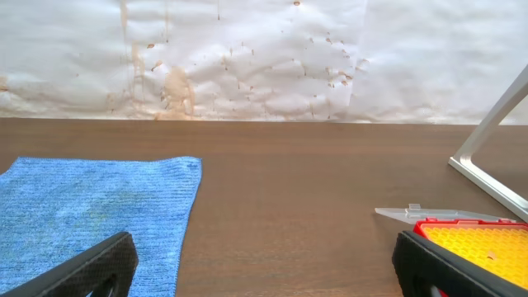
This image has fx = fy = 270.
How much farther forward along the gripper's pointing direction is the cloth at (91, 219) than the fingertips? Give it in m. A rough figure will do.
0.17 m.
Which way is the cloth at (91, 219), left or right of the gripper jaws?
Left.
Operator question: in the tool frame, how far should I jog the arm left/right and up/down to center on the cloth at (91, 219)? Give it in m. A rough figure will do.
Left by 0.22 m, down by 0.15 m.
